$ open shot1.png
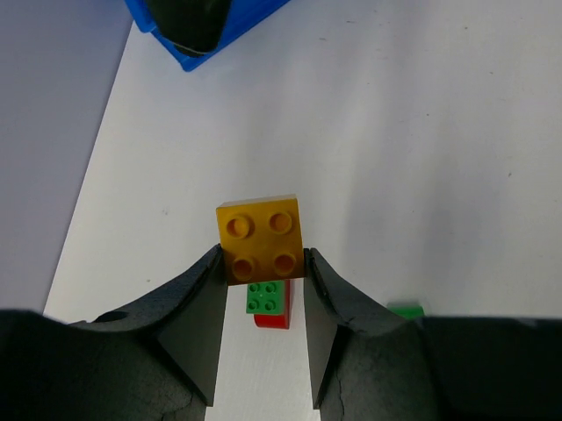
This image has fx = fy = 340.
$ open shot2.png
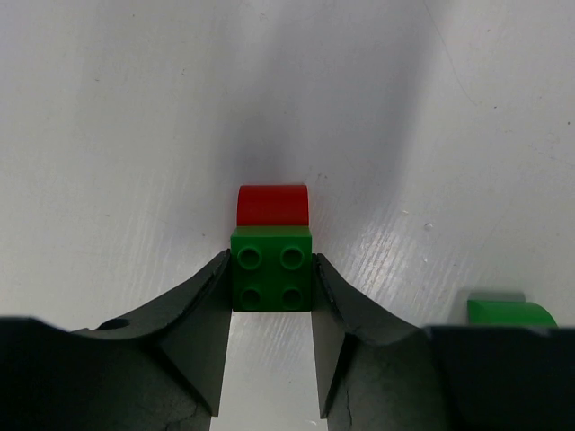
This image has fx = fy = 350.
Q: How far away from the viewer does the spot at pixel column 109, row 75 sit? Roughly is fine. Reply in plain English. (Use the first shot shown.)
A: I'd say 49 cm.
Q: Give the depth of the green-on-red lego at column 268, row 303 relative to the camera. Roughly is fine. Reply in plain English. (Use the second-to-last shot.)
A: Roughly 32 cm.
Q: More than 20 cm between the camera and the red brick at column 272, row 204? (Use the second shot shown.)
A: No
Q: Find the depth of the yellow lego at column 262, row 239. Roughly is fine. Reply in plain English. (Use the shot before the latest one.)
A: 13 cm from the camera.
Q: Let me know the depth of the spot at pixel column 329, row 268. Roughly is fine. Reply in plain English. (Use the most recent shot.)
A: About 12 cm.
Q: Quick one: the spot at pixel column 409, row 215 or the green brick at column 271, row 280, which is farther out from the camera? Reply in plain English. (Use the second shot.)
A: The spot at pixel column 409, row 215 is more distant.
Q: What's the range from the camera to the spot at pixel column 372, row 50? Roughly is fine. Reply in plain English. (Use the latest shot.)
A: About 16 cm from the camera.
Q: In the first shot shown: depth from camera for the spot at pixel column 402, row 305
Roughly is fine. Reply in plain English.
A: Maybe 32 cm.
